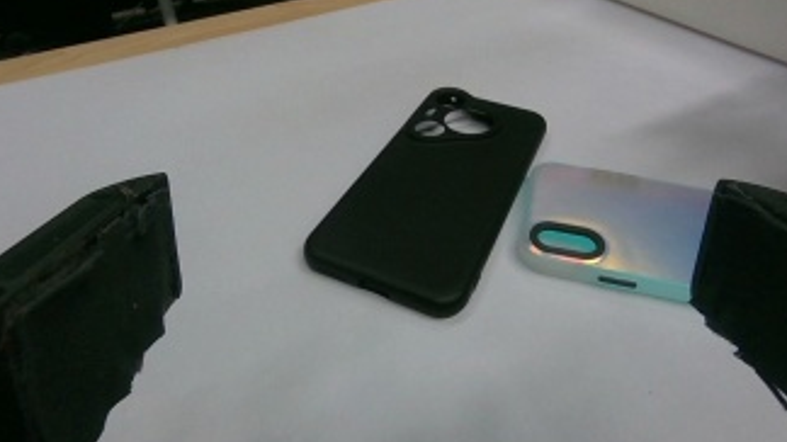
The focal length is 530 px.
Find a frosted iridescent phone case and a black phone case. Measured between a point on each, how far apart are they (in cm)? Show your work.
Frosted iridescent phone case: at (613, 227), depth ≈ 24.7 cm
Black phone case: at (402, 239), depth ≈ 23.8 cm
Difference in the image plane ≈ 10.0 cm
Depth difference = 24.7 - 23.8 = 0.9 cm
Straight-line distance = √(difference in the image plane² + depth difference²) = √(10.0² + 0.9²) = 10.0 cm
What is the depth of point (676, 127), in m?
0.326
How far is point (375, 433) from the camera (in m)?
0.179
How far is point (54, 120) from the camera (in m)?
0.332
